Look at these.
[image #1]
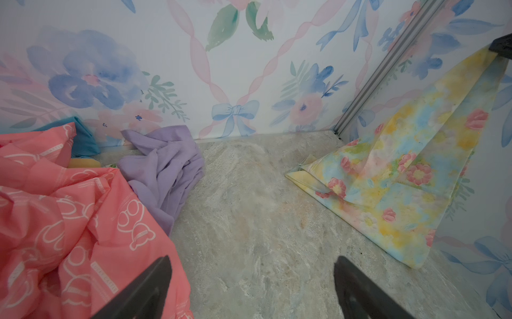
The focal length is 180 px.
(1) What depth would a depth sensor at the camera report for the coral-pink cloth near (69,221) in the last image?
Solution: 21.9 centimetres
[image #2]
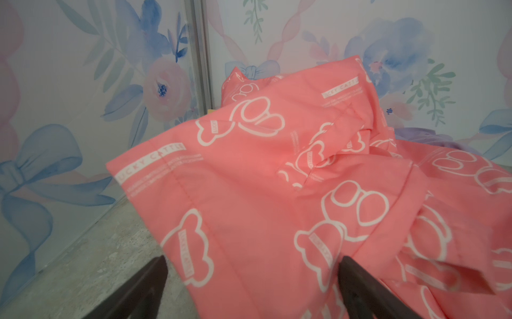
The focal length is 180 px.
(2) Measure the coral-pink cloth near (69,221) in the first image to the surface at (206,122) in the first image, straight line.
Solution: 34.1 centimetres
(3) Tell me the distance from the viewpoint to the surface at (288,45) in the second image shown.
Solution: 39.4 centimetres
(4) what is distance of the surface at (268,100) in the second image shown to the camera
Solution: 14.3 centimetres
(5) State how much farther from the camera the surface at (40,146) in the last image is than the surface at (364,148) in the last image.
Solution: 4.0 centimetres
